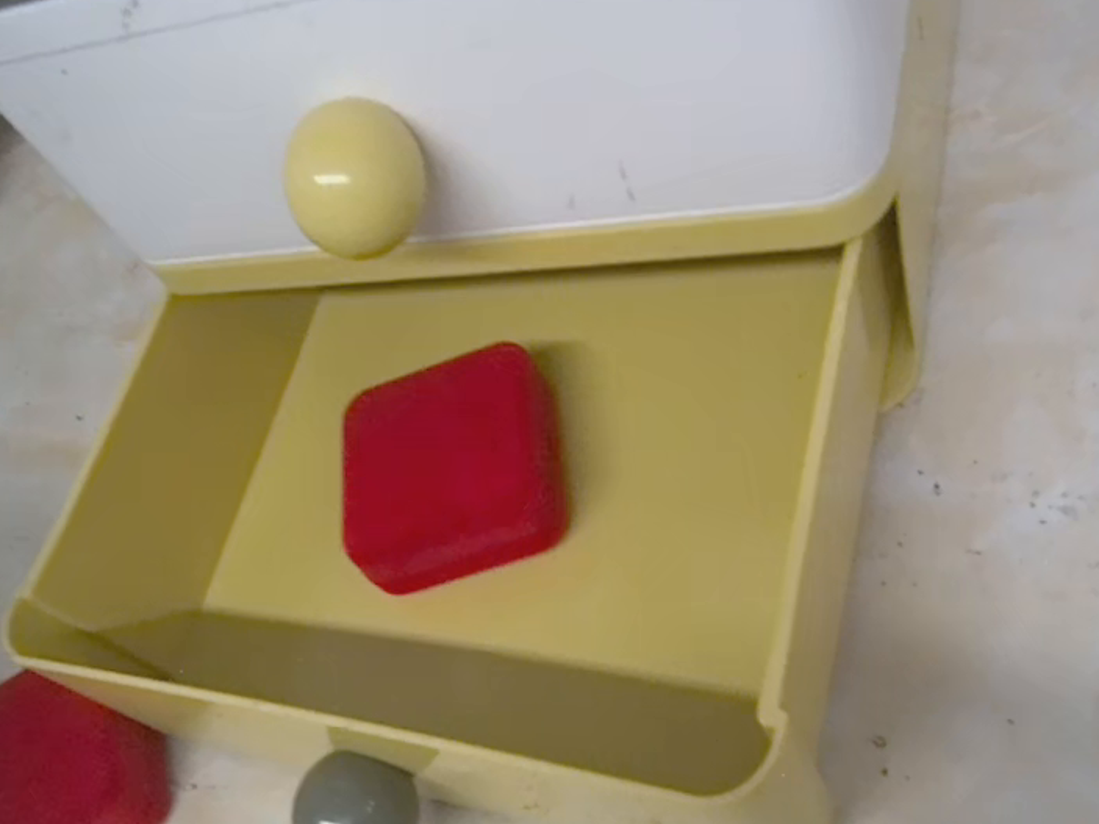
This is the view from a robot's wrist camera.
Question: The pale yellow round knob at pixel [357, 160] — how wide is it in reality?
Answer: 2.8cm

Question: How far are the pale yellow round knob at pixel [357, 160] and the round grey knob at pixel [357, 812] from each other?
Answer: 12.6cm

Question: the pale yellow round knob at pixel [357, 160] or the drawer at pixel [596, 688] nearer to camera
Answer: The pale yellow round knob

